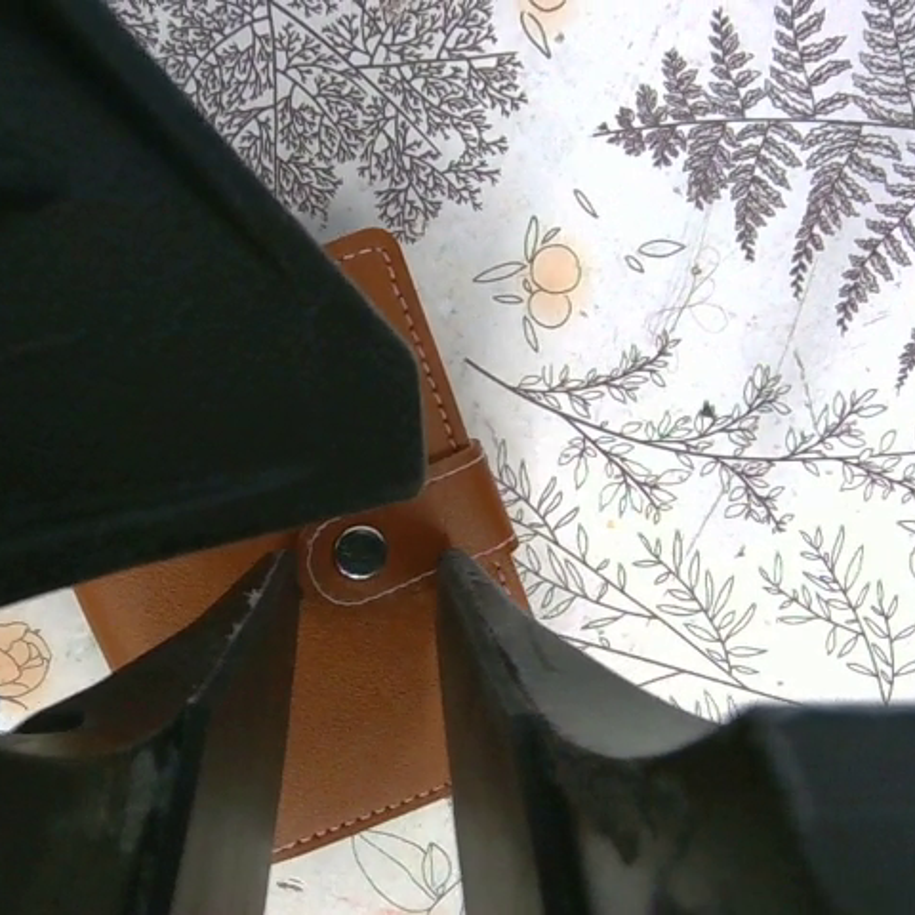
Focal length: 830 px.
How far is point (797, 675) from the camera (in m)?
0.180
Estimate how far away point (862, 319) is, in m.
0.170
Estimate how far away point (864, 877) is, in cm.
2.9
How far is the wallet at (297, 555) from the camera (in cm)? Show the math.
Actual size ≈ 7.9 cm
Endpoints: (96, 637), (492, 477)
Apparent size = √((492 − 96)² + (637 − 477)²) = 427 px
Distance from the camera = focal length × actual size / apparent size = 830 × 7.9 / 427 = 15.4 cm
